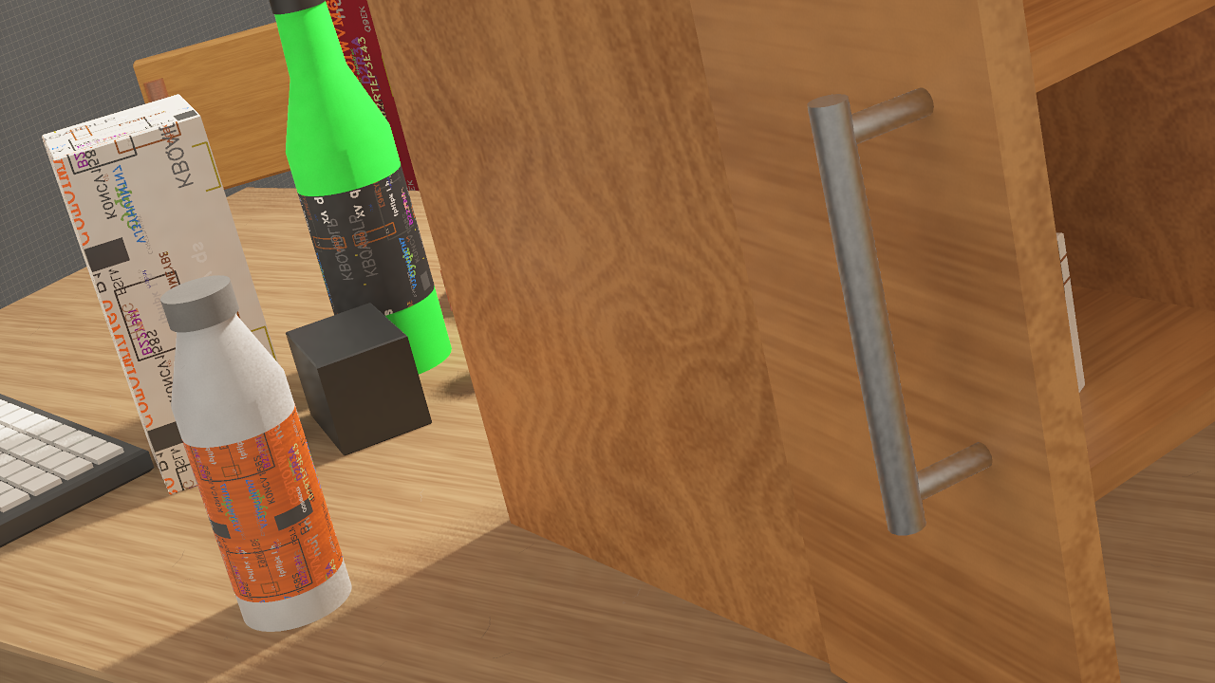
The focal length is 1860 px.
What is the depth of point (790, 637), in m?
0.708
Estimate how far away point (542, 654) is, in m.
0.746
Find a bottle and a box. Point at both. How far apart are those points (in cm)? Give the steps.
Bottle: pixel (354, 186), depth ≈ 101.9 cm
Box: pixel (359, 378), depth ≈ 96.9 cm
Offset in the image plane ≈ 10.5 cm
Depth offset = 101.9 - 96.9 = 5.0 cm
Total distance = √(offset in the image plane² + depth offset²) = √(10.5² + 5.0²) = 11.6 cm
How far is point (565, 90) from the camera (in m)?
0.680
